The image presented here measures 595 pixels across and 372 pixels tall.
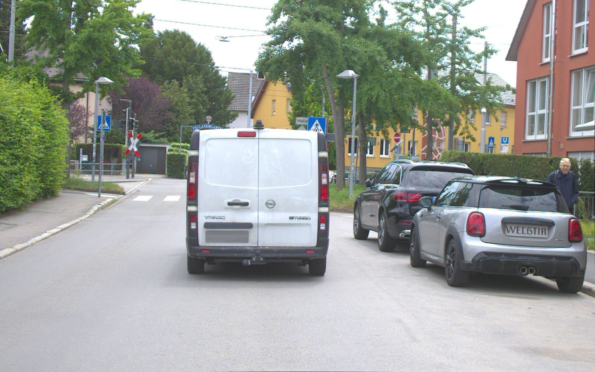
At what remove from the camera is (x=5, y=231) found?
816 inches

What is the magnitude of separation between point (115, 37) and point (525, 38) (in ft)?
50.5

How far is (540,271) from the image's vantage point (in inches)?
516

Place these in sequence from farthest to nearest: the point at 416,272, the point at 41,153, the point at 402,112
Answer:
the point at 402,112 → the point at 41,153 → the point at 416,272

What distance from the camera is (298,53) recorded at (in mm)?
34292

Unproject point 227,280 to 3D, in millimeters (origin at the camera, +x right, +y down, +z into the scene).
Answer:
(-865, 1236, 13443)

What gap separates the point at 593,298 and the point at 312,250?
360cm

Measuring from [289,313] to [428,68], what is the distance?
3495 cm

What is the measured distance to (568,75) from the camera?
3642cm

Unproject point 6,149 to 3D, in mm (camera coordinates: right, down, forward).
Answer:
(-6437, -726, 23661)

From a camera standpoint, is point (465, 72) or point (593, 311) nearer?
point (593, 311)

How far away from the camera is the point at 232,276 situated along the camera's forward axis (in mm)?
13941

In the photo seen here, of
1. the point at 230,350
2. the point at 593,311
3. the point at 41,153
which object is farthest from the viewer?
the point at 41,153

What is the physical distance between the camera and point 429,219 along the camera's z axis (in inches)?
613

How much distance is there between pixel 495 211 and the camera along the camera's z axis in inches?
519

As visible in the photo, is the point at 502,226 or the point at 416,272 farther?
the point at 416,272

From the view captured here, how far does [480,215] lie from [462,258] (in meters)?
0.61

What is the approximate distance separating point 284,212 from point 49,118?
15.0 m

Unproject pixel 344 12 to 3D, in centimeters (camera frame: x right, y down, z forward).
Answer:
(164, -560, 3525)

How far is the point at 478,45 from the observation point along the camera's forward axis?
51357 millimetres

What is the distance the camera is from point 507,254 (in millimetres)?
13018

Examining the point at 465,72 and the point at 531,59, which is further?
the point at 465,72

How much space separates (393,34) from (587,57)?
953 cm
